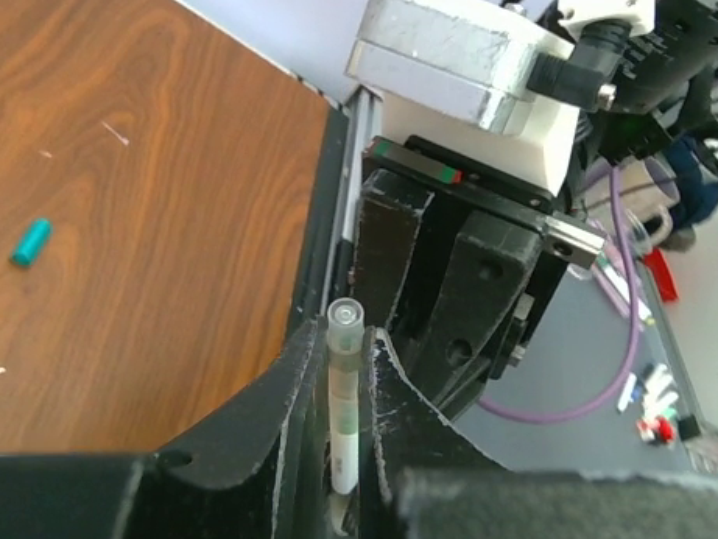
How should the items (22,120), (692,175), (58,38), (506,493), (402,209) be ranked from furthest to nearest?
(692,175) → (58,38) → (22,120) → (402,209) → (506,493)

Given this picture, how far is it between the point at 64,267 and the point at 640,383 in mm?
669

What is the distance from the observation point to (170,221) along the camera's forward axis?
1.513ft

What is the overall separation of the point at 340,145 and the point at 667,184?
551mm

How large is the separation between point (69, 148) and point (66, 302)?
0.419 ft

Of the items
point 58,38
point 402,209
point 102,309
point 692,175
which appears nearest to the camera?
point 402,209

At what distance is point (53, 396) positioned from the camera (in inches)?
13.57

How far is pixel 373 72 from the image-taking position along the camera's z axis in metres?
0.140

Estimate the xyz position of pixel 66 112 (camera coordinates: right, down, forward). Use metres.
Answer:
(-0.221, -0.118, 0.456)

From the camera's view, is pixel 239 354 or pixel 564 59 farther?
pixel 239 354

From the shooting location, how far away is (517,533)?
0.109 ft

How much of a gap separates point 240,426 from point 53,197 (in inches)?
15.12

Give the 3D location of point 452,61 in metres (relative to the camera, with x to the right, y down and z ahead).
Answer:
(0.021, -0.046, 0.132)

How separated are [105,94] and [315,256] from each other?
21.8 cm

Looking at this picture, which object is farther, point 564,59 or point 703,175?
point 703,175

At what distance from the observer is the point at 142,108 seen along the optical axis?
1.662ft

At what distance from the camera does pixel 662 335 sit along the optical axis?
2.882 ft

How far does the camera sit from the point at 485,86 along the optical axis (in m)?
0.130

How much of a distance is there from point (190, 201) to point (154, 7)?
242mm

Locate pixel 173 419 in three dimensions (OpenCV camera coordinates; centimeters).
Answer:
(-11.3, 9.2, 37.9)

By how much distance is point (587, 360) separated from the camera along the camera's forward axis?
2.352ft

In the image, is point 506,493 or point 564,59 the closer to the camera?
point 506,493

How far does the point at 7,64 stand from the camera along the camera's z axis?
444mm
